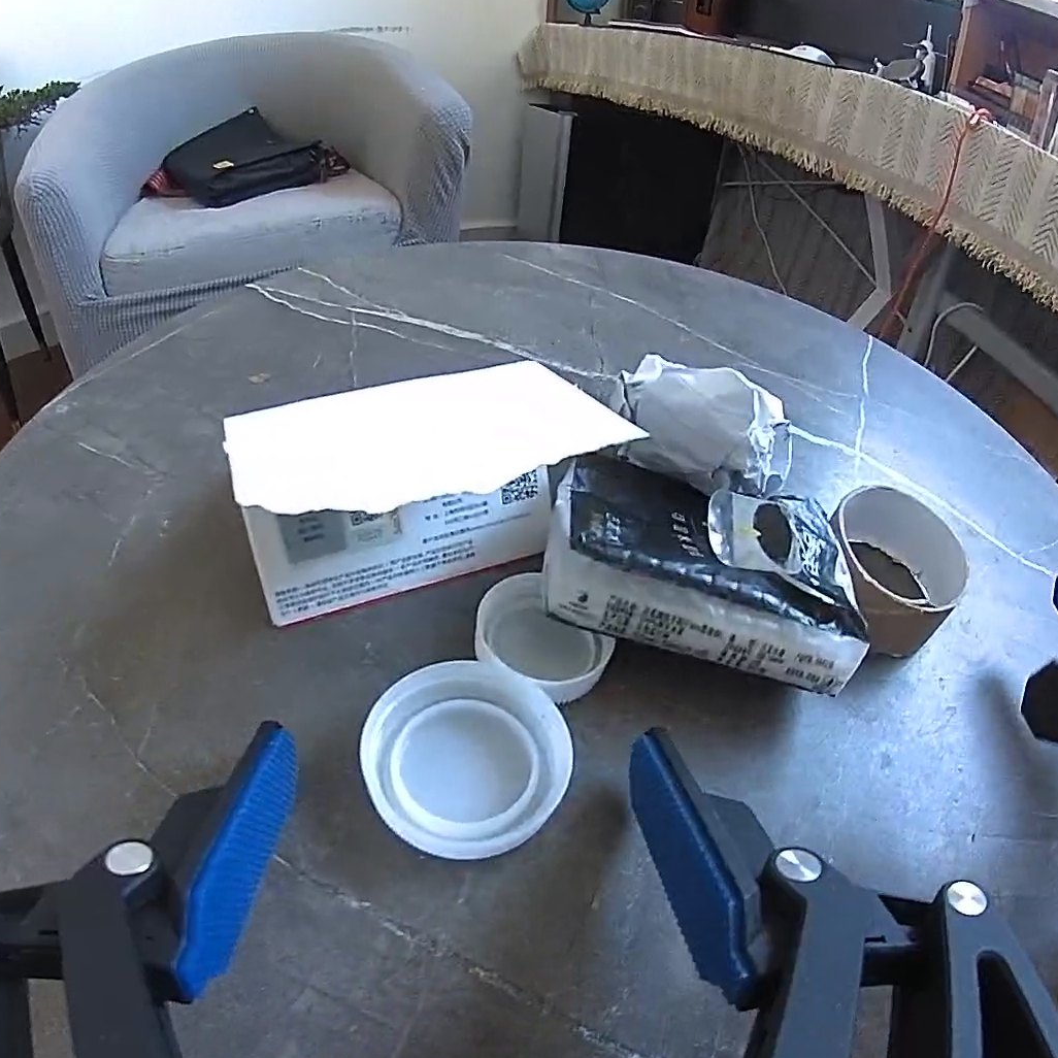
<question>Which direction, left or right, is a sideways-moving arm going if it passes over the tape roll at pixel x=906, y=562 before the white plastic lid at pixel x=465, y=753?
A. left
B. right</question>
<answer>A</answer>
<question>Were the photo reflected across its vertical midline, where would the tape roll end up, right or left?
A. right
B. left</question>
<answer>B</answer>
